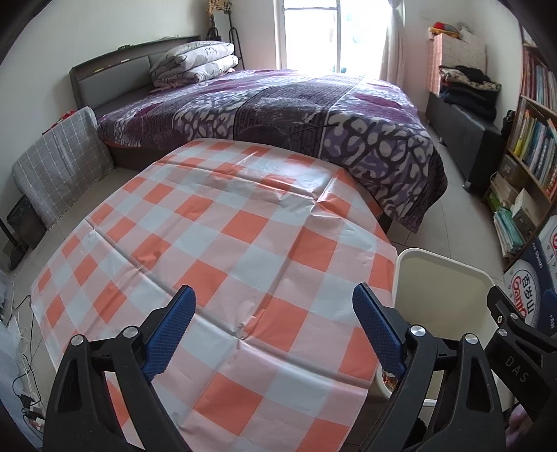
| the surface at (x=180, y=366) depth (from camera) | 19 centimetres |
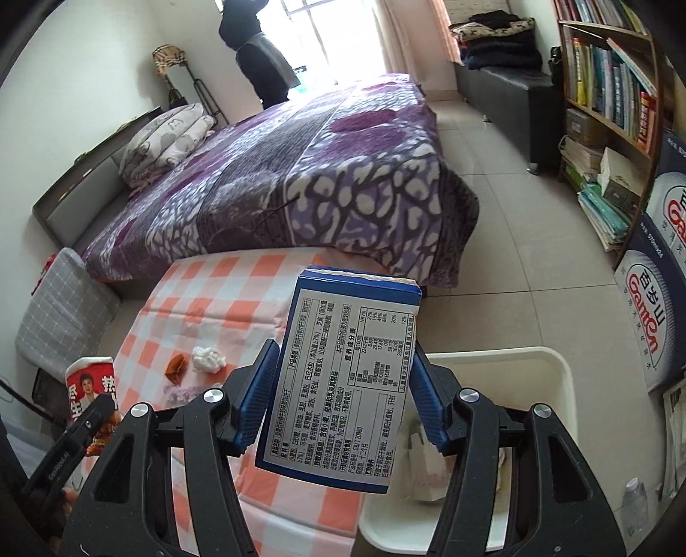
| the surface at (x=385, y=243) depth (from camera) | 43 centimetres |
